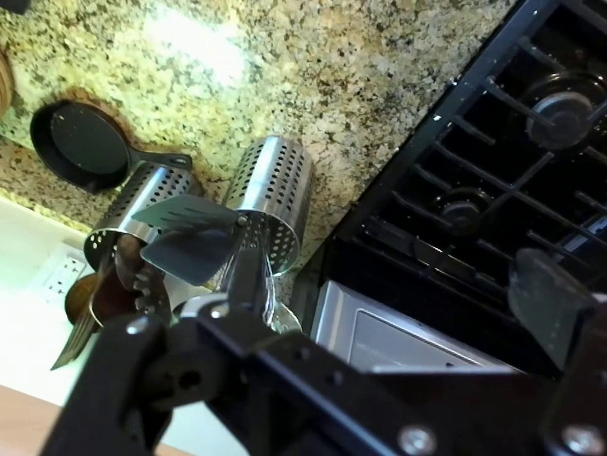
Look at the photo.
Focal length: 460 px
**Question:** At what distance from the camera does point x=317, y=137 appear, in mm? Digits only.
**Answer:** 691

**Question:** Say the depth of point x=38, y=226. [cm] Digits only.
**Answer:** 72.1

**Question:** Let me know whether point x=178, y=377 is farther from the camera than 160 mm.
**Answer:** nope

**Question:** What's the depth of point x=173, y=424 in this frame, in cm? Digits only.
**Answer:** 63.2

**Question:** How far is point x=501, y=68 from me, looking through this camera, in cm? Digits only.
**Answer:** 57.2

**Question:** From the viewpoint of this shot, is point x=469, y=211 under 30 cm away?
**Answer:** nope

